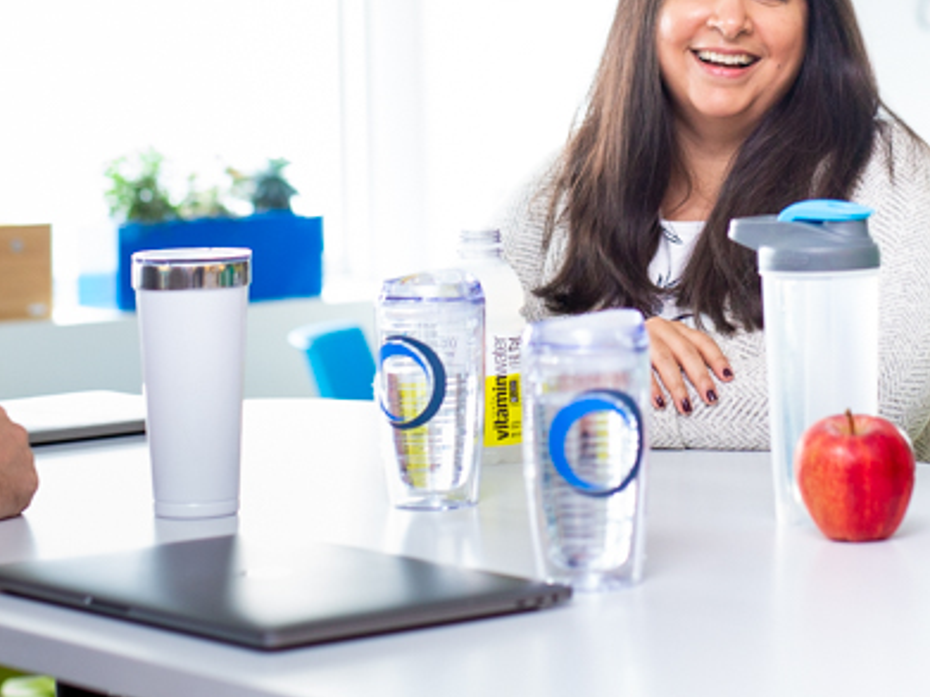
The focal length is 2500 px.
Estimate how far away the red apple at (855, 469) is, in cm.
184.9
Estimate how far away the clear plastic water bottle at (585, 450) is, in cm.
164.4
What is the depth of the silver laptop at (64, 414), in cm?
259.0
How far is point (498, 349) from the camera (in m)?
2.115
